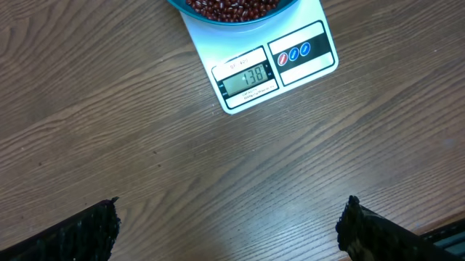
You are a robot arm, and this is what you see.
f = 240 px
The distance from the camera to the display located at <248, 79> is 28.9 centimetres.
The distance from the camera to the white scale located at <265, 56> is 28.2 centimetres.
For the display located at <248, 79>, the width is 2.1 centimetres.
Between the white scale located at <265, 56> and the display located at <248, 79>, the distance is 3.3 centimetres.
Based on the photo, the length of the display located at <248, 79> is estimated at 5.1 centimetres.
